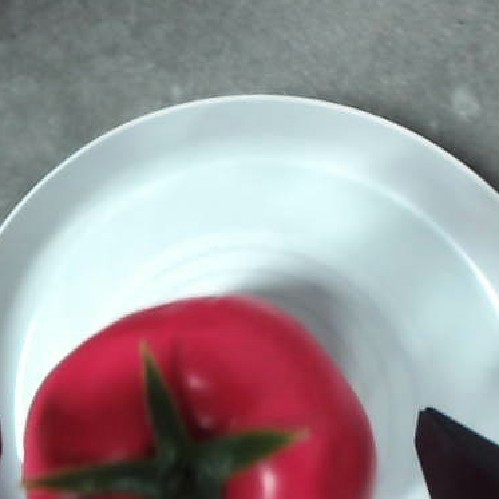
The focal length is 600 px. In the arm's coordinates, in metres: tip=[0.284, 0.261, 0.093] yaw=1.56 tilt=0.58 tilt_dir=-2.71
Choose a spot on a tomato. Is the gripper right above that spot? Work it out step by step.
Tomato: pixel (198, 451)
Spot straight below the gripper: (219, 427)
Gap right in the image ≈ -0.004 m
Gap up in the image ≈ -0.005 m
Image right, in the arm's axes = (cos(yaw), sin(yaw)) = (cos(1.56), sin(1.56)) = (0.011, 1.000)
Image up, in the arm's axes = (-sin(yaw), cos(yaw)) = (-1.000, 0.011)
Move = gap right * image right + gap up * image up = -0.004 * (0.011, 1.000) + (-0.005) * (-1.000, 0.011) = (0.005, -0.004) m
Target = tip + move = (0.284, 0.261) + (0.005, -0.004) = (0.289, 0.257) m
Distance to move = sqrt(0.005^2 + (-0.004)^2) = 0.006 m
Lined up (within 0.02 m)? 0.006 < 0.02, so yes
